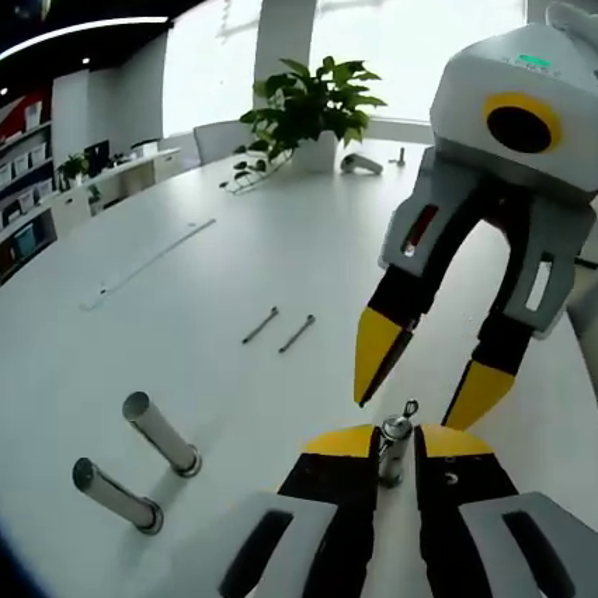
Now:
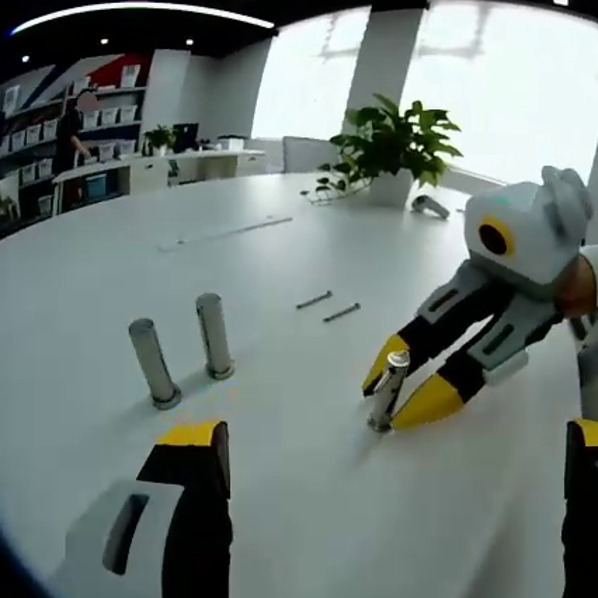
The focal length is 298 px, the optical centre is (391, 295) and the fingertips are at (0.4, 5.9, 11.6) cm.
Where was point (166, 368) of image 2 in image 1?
[130, 495]
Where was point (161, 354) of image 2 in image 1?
[118, 486]
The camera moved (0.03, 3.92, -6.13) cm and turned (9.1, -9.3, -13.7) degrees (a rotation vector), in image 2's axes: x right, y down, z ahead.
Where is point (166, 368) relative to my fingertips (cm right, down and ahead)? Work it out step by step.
Match in image 1: (130, 495)
Lens distortion: too large to triangulate
Depth ≈ 15.7 cm
Right of the camera ≈ -15.6 cm
Down from the camera ≈ 5.0 cm
Offset = (right, down, depth) - fingertips = (-15.6, 5.0, 15.7) - (0.4, 5.9, 11.6) = (-16.0, -0.9, 4.1) cm
Is that point where the fingertips would close? no
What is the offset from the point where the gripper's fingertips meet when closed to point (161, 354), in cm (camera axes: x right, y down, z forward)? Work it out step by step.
Match in image 1: (118, 486)
Lens distortion: too large to triangulate
Depth ≈ 15.1 cm
Right of the camera ≈ -15.3 cm
Down from the camera ≈ 3.9 cm
Offset = (right, down, depth) - fingertips = (-15.3, 3.9, 15.1) - (0.4, 5.9, 11.6) = (-15.7, -2.0, 3.5) cm
Is that point where the fingertips would close? no
